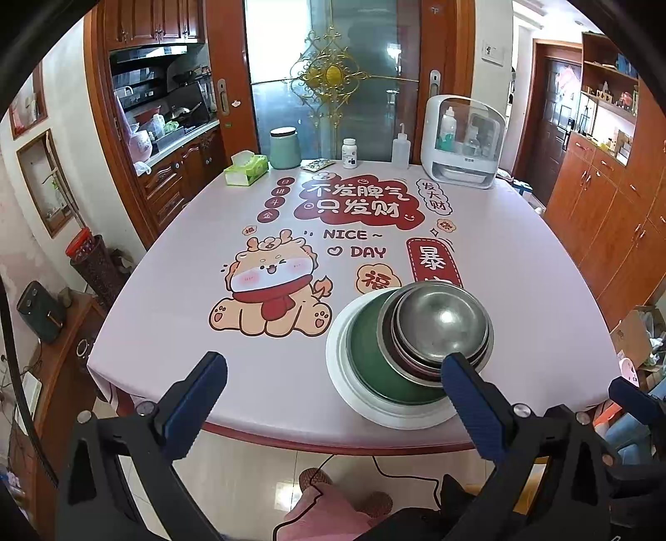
Which one is more distant from the lens: the surface at (343, 91) or the surface at (142, 314)? Use a full sentence. -> Comparing how far the surface at (343, 91) and the surface at (142, 314) are from the camera, the farther is the surface at (343, 91).
Locate a white plate with one point. If something is missing from the image, reply 'can't see it'. -> (346, 375)
Which of the two, the surface at (146, 202) or the surface at (452, 252), is further from the camera? Use a full sentence. -> Between the surface at (146, 202) and the surface at (452, 252), the greater distance from the camera belongs to the surface at (146, 202).
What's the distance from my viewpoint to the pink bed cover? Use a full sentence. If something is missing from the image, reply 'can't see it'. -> can't see it
